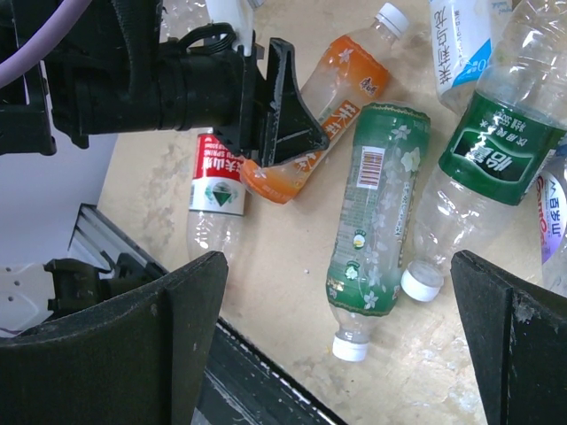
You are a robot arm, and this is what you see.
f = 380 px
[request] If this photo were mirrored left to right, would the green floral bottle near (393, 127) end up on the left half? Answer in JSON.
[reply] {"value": "yes"}
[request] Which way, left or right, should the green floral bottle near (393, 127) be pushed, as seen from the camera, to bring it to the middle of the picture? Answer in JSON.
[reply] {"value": "left"}
